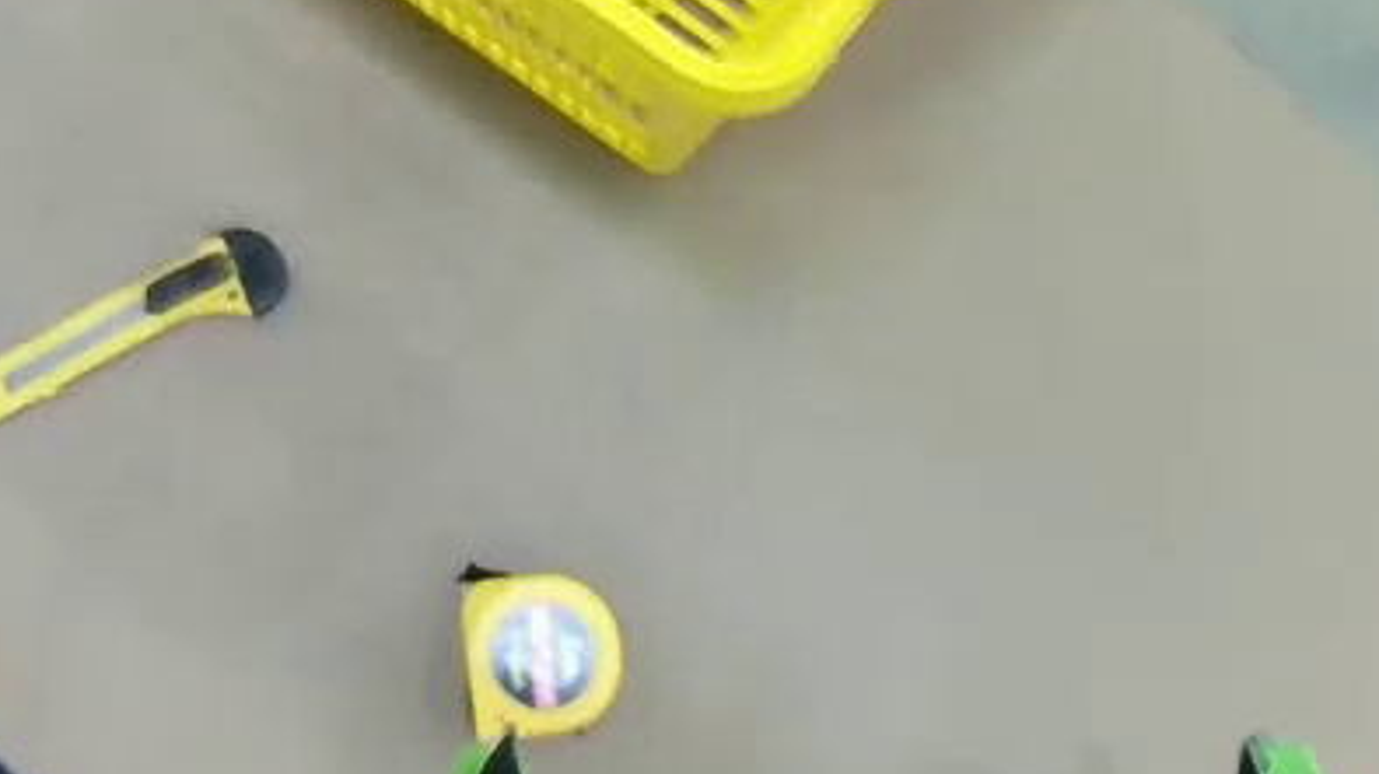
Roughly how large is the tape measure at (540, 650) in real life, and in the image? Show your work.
Physical size ≈ 6.0 cm
Opposite edges: (540, 576), (540, 737)
Size in pixels = 737 - 576 = 161 px
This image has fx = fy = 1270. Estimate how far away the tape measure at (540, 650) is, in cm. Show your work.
Depth = focal length · physical size / size in pixels = 1270 · 6.0 / 161 = 47.3 cm
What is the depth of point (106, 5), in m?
0.462
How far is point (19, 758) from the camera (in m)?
0.405
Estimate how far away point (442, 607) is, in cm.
46.1
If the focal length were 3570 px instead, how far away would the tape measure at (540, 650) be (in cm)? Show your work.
Depth = focal length · physical size / size in pixels = 3570 · 6.0 / 161 = 133.0 cm
